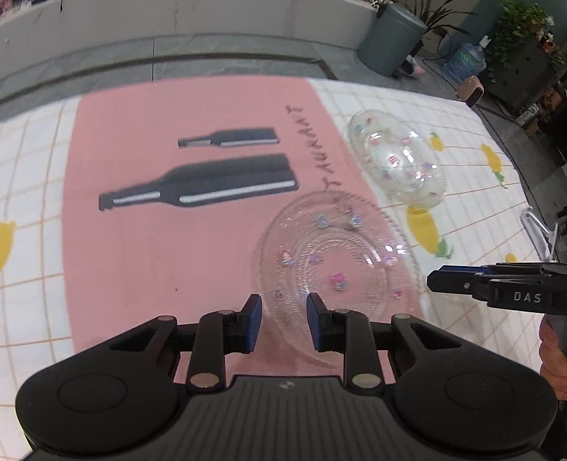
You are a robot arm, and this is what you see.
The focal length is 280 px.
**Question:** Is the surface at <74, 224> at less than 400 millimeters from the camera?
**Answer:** yes

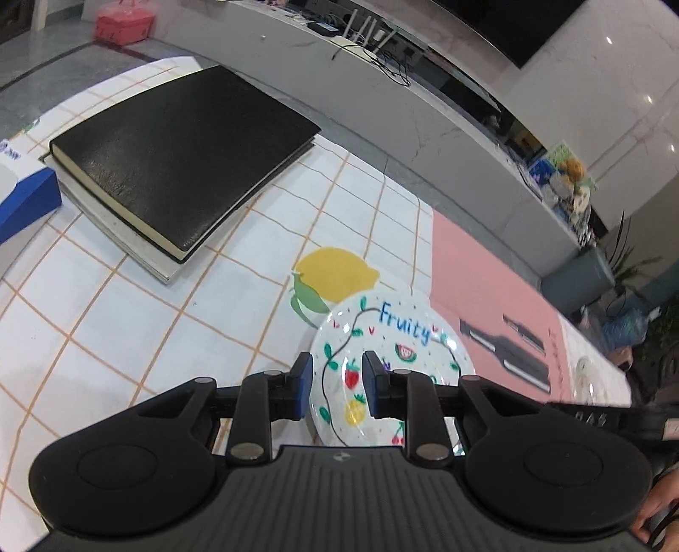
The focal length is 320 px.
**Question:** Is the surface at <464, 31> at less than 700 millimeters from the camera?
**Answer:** no

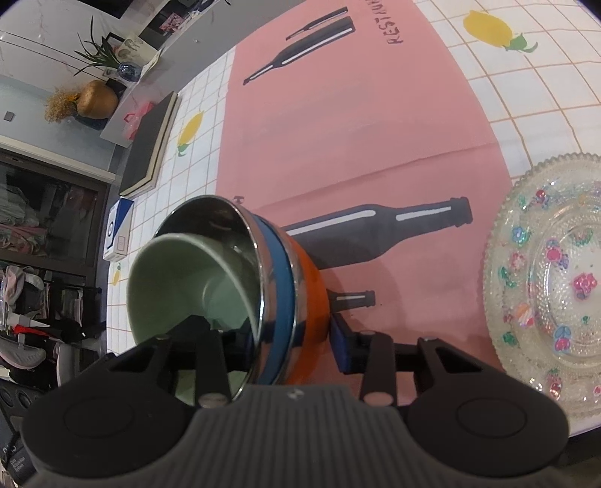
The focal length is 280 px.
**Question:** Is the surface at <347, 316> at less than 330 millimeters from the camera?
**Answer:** yes

